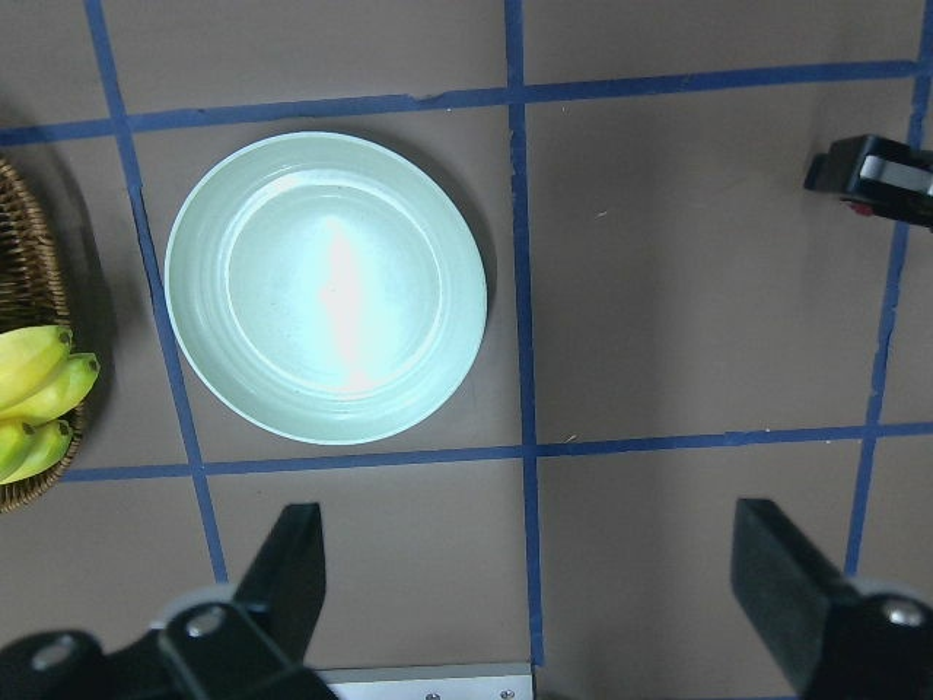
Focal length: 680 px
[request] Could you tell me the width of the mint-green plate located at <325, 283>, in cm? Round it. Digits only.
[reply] 20
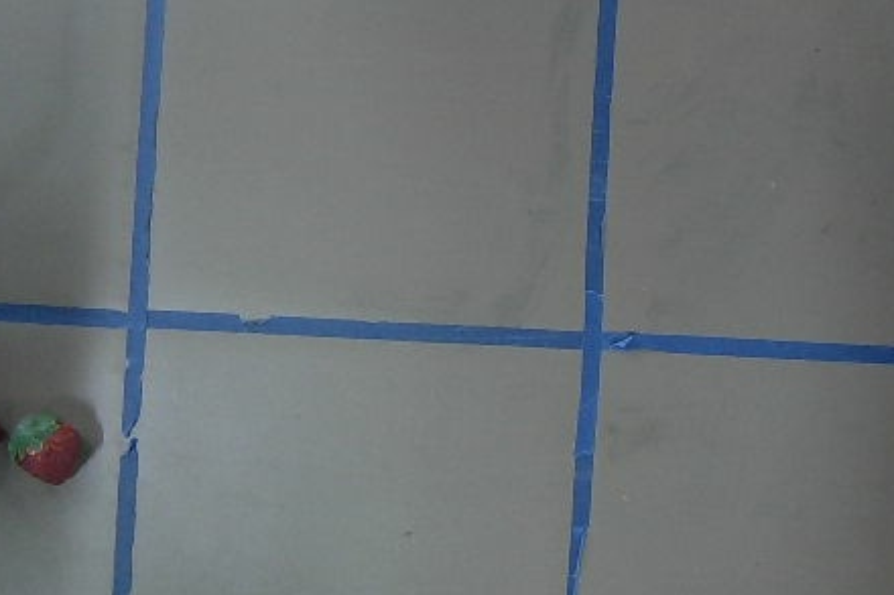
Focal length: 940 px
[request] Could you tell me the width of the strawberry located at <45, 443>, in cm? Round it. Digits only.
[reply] 4
